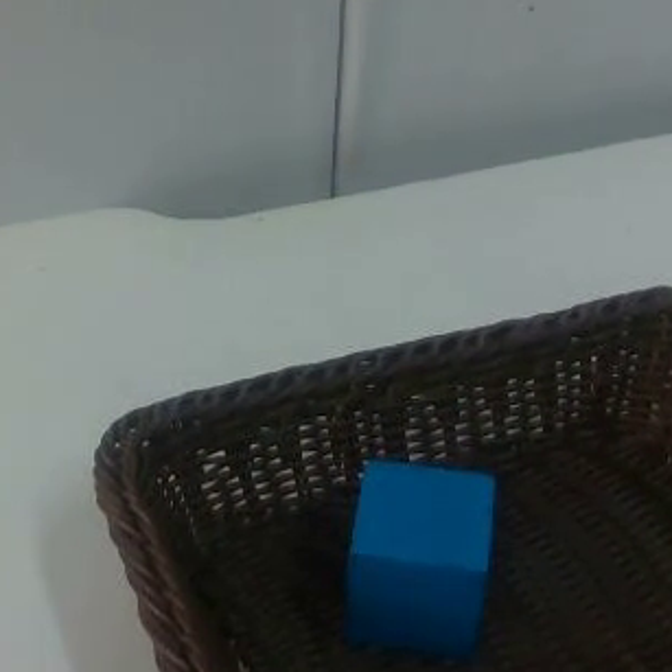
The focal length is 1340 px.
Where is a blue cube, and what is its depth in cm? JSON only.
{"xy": [423, 530], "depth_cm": 48.0}
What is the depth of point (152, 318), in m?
0.678
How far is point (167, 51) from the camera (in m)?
0.692
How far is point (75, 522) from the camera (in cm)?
57.7
